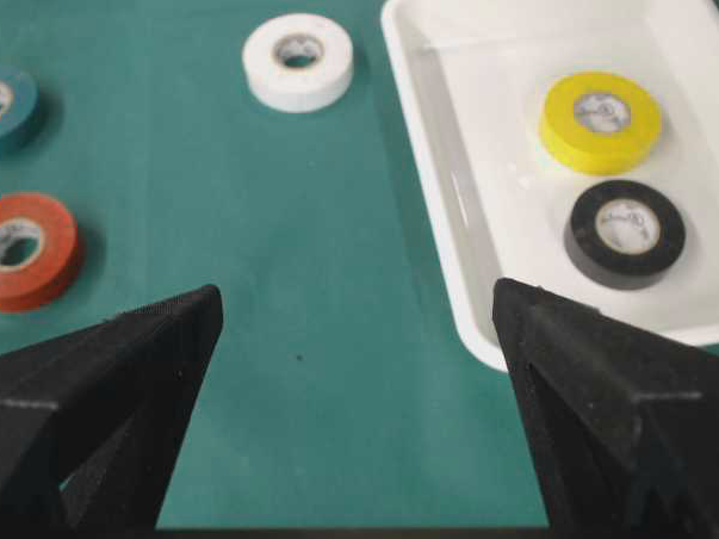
The z-distance from the camera to the spot at (379, 28) is 0.564 metres.
The depth at the spot at (643, 320) is 0.435 metres.
The spot at (154, 116) sits 0.526 metres from the camera.
From the lens, the spot at (272, 346) is about 0.436 metres away.
Looking through the camera, the spot at (165, 25) is about 0.571 metres away.
From the lens, the spot at (623, 29) is about 0.555 metres away.
The spot at (578, 92) has a depth from the camera of 0.496 metres.
